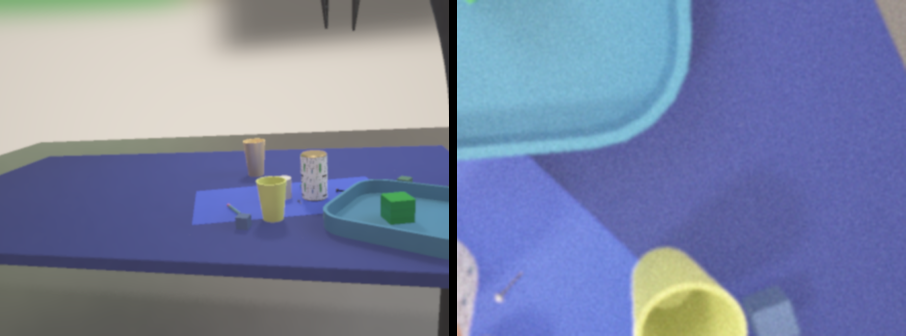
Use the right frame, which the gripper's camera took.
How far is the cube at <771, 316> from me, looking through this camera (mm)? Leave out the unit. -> 556
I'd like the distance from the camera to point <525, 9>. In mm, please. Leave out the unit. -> 496
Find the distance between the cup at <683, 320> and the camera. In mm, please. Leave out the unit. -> 546
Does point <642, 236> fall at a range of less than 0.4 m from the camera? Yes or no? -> no
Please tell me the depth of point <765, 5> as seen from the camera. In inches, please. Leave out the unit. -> 20.9
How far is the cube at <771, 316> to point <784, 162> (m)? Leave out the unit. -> 0.111
